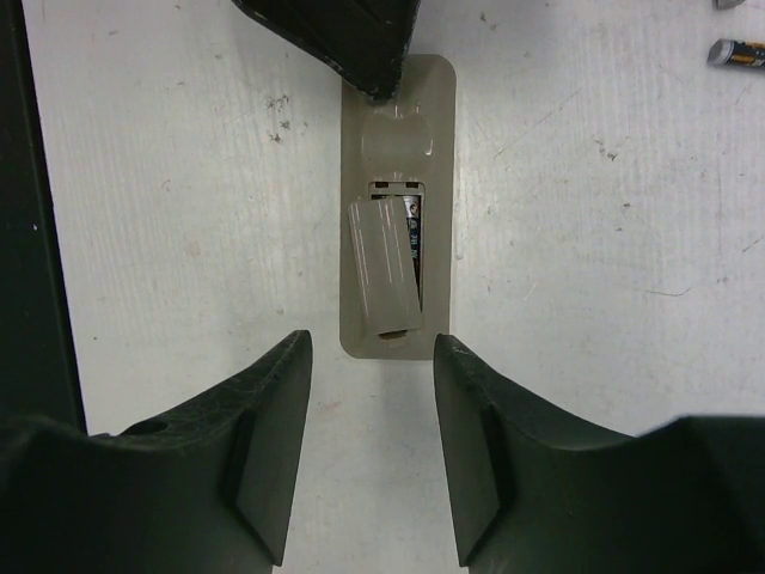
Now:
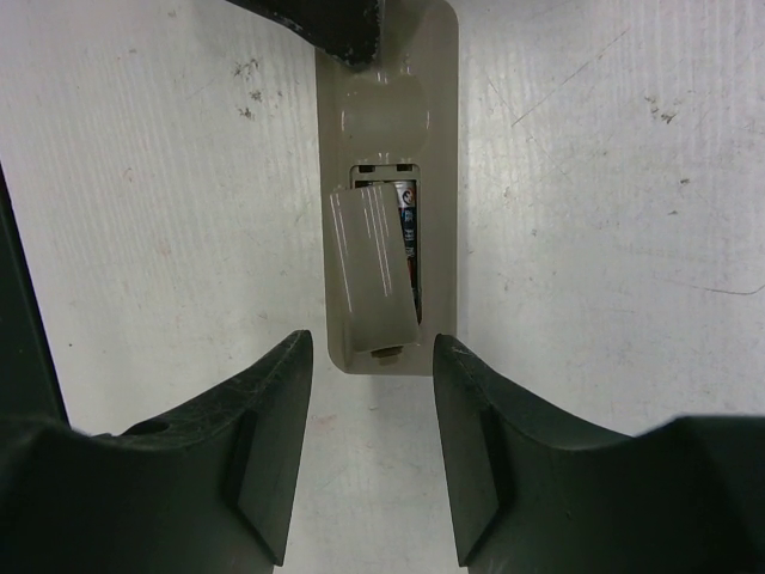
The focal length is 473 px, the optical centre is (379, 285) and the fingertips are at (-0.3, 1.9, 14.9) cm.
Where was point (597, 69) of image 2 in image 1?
[558, 117]
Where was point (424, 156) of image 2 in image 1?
[429, 176]
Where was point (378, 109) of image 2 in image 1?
[392, 138]
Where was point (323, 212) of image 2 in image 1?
[342, 219]
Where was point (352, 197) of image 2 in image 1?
[369, 207]
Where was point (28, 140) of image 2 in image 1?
[77, 154]
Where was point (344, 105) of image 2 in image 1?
[364, 134]
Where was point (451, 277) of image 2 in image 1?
[447, 275]
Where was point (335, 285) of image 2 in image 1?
[351, 279]
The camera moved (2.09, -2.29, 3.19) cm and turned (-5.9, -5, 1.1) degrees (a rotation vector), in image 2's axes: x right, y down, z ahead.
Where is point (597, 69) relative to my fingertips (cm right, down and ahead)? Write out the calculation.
Same point in image 1: (558, 117)
Lens distortion: small
With the camera's turn undone = (558, 117) rotated by (5.9, 5, -1.1) degrees = (612, 48)
Disparity in y = 48 - 69 = -21 px
Pixels from centre = 48 - 285 = -237 px
Depth = (focal length * move down - pixels from centre * move ahead) / disparity = (473 * (-2.29) - (-237) * 3.19) / (-21) = (-1083.17 - (-756.03)) / (-21) = -327.14 / (-21) = 15.6 cm
Right of the camera = (x - centre x) * depth / focal length = (597 - 379) * 15.6 / 473 = 7.2 cm
Down from the camera = (y - centre y) * depth / focal length = (69 - 285) * 15.6 / 473 = -7.1 cm
Offset = (right, down, depth) - fingertips = (7.2, -7.1, 15.6) - (-0.3, 1.9, 14.9) = (7.5, -9.0, 0.7) cm
Is that point where the fingertips would close? no
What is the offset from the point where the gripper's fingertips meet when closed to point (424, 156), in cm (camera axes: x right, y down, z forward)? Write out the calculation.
Same point in image 1: (429, 176)
Lens distortion: small
With the camera's turn undone = (429, 176) rotated by (5.9, 5, -1.1) degrees = (471, 120)
Disparity in x = 471 - 424 = 47 px
Pixels from centre = 471 - 379 = 92 px
Depth = (focal length * move right - pixels from centre * move ahead) / disparity = (473 * 2.09 - 92 * 3.19) / 47 = (988.57 - 293.48) / 47 = 695.09 / 47 = 14.8 cm
Right of the camera = (x - centre x) * depth / focal length = (424 - 379) * 14.8 / 473 = 1.4 cm
Down from the camera = (y - centre y) * depth / focal length = (156 - 285) * 14.8 / 473 = -4.0 cm
Offset = (right, down, depth) - fingertips = (1.4, -4.0, 14.8) - (-0.3, 1.9, 14.9) = (1.7, -5.9, -0.1) cm
Is that point where the fingertips would close? no
